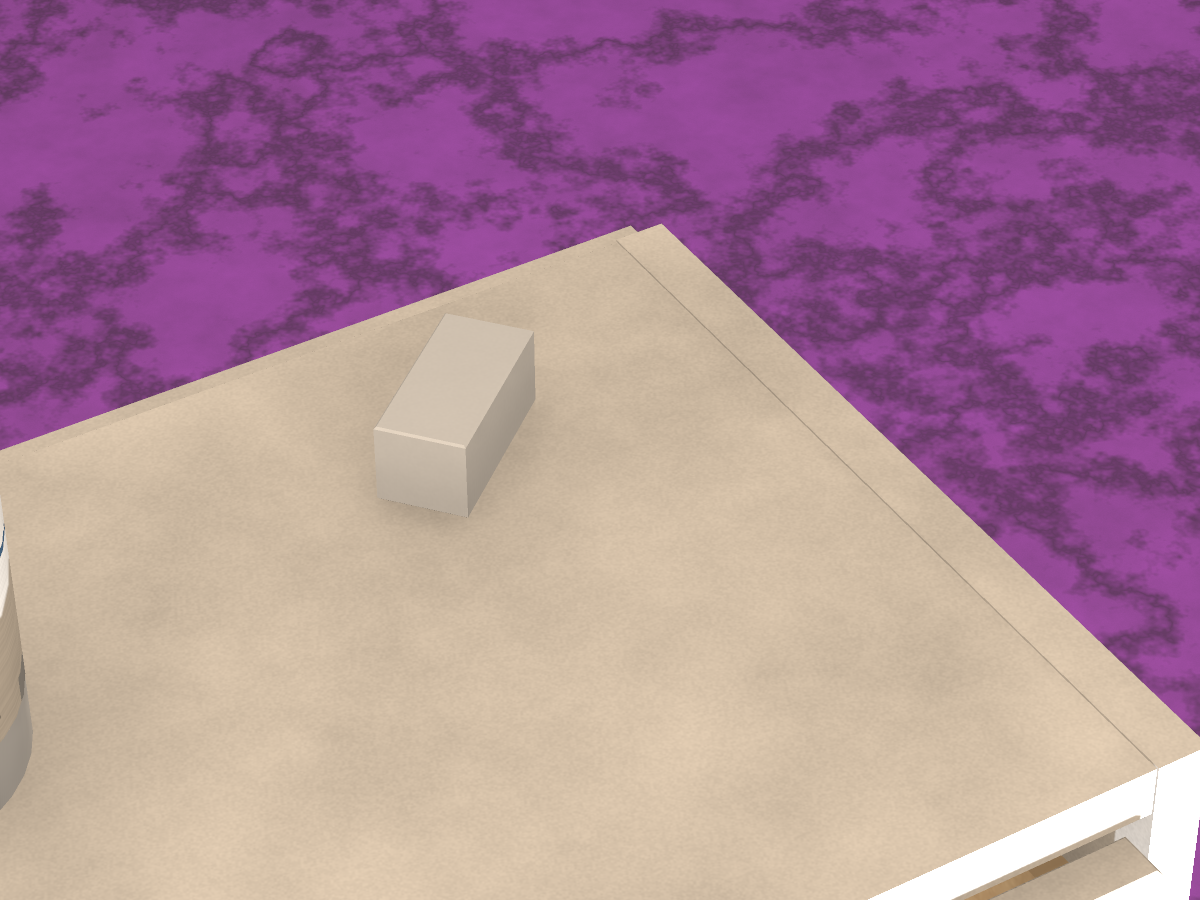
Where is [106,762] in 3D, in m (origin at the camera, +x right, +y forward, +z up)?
(-0.093, 0.709, -0.059)

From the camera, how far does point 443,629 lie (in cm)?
73.7

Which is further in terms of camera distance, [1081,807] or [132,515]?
[132,515]

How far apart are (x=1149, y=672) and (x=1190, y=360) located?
0.35 meters

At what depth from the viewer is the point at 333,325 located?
9.323 ft

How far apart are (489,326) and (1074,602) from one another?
6.062ft

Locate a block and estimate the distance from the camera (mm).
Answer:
(455,415), 759 mm

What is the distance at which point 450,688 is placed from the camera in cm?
72.4

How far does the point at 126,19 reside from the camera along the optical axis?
317.5cm

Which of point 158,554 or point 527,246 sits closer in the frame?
point 158,554

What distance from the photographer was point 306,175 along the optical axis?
2995 mm

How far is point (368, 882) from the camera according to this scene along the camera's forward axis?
684mm

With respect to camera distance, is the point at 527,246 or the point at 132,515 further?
the point at 527,246

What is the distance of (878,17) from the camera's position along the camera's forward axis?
316.9cm

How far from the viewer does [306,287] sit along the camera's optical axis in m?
2.88

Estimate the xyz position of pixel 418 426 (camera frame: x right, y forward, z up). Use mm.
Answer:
(-37, 756, 5)

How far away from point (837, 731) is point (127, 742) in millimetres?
135

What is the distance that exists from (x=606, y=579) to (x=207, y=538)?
0.08 m
